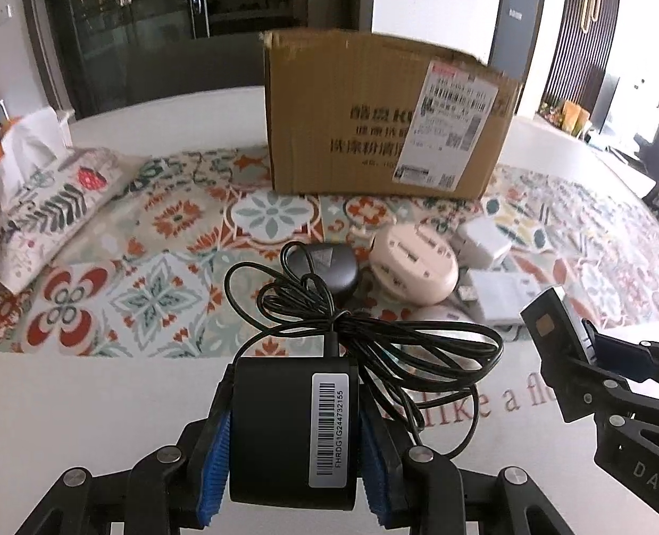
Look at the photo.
What distance is the point at (500, 258) from the camera at? Give it in centimetres. Reply in plain English.
The camera is separated from the point at (500, 258) by 26.9 centimeters.
Is the camera more than 20 centimeters away from the point at (210, 433)? (yes/no)
no
Is the point at (214, 274) or the point at (257, 74) the nearer one? Reply in plain English.
Of the point at (214, 274) and the point at (257, 74), the shallower in depth is the point at (214, 274).
How far is the point at (210, 433) to the point at (510, 80)? Give it in centimetres. Reply in plain English.
The 3D distance between the point at (210, 433) and the point at (510, 80) comes to 34.8 centimeters.
